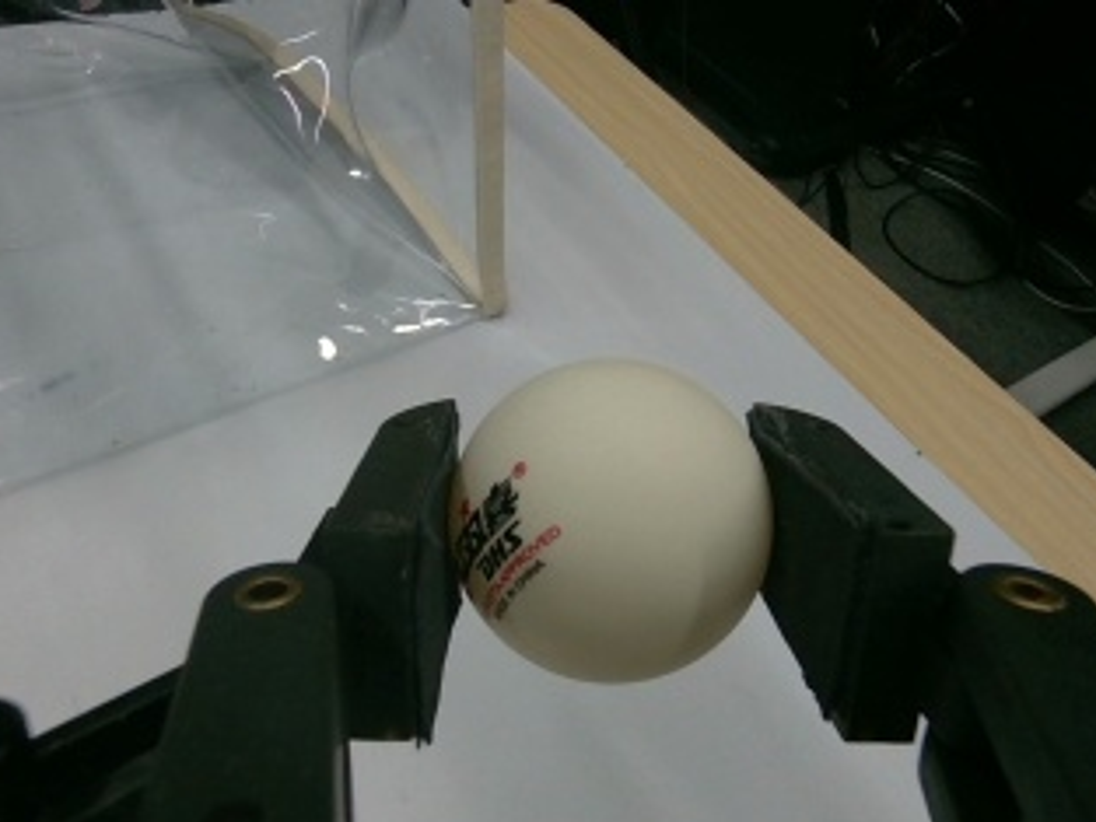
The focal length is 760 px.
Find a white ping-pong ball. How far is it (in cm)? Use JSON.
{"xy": [611, 484], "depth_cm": 8.0}
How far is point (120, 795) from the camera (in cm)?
6.1
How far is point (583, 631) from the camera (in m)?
0.080
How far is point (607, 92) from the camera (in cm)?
46.2
